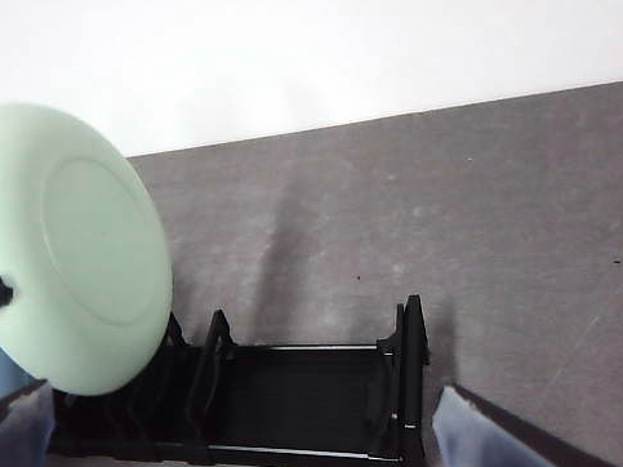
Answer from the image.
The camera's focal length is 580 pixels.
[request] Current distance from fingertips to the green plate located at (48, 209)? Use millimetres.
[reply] 265
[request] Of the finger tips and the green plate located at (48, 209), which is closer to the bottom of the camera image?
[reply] the finger tips
